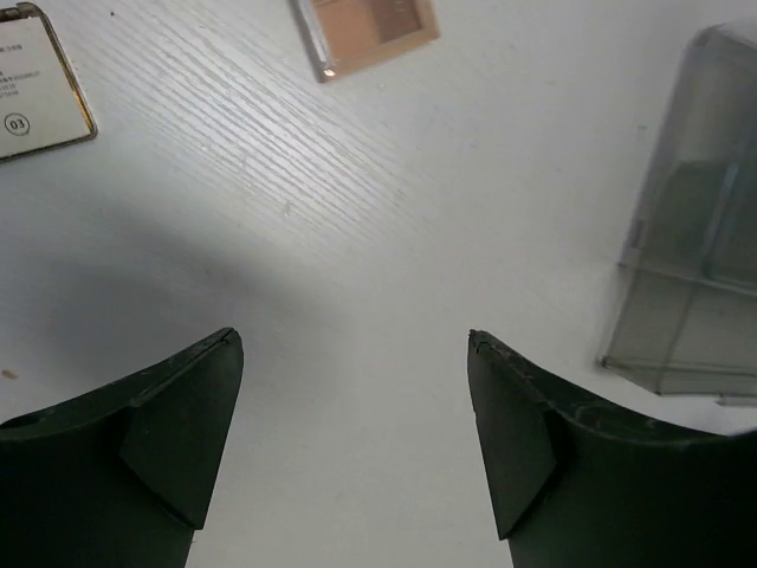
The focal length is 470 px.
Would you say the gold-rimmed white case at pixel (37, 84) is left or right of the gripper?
left
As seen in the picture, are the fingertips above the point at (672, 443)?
yes
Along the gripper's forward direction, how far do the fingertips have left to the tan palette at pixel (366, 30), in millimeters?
168
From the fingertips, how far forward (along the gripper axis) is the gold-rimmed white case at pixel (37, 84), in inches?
3.9
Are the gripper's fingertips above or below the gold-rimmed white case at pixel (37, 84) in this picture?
below
